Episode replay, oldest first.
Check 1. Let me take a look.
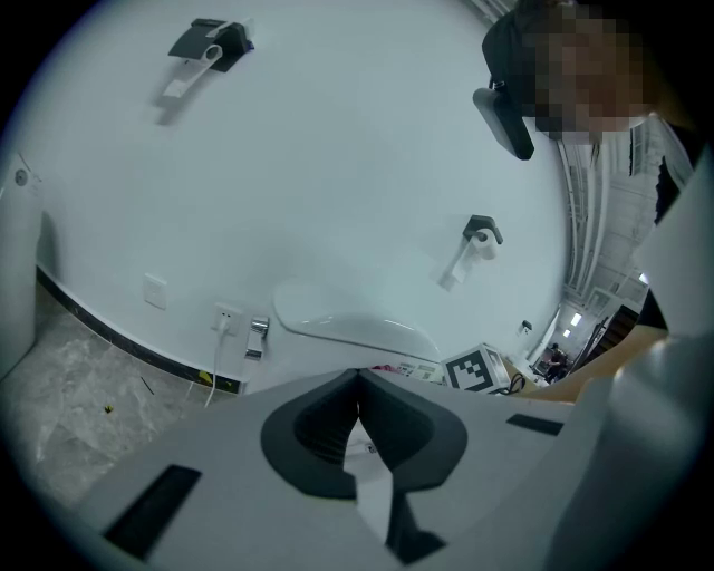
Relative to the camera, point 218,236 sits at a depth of 14.2 inches.
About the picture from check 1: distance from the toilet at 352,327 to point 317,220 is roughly 12.8 inches
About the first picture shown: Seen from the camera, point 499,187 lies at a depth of 23.2 inches.
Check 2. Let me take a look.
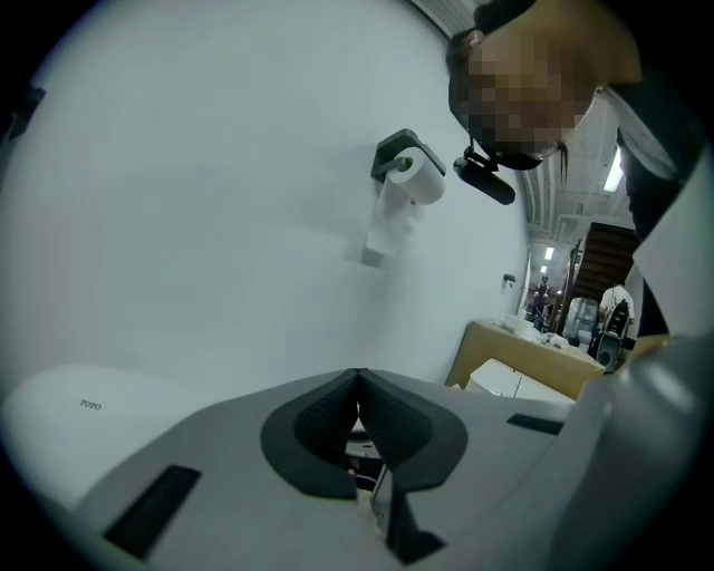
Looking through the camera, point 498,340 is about 28.3 inches away.
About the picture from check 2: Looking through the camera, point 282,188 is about 10.4 inches away.
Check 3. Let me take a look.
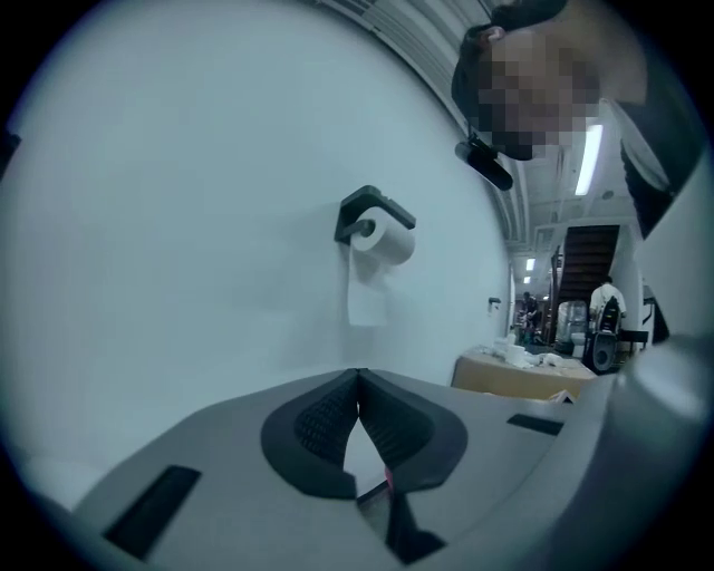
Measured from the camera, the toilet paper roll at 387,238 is 11.7 inches away.
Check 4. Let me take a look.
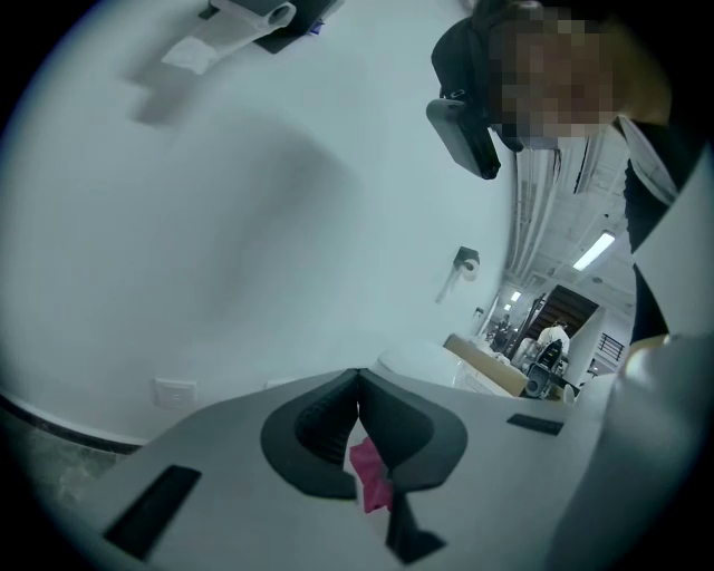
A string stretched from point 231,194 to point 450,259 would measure 33.3 inches.
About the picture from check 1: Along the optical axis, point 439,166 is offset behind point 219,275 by 3.0 inches.
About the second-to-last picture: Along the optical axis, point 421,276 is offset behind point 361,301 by 7.6 inches.
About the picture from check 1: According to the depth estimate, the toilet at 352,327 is 9.1 inches from the camera.
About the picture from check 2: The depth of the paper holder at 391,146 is 12.4 inches.
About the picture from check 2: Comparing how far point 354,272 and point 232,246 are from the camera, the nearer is point 232,246.
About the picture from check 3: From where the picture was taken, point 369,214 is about 12.2 inches away.
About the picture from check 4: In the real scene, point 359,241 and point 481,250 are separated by 47.7 inches, point to point.
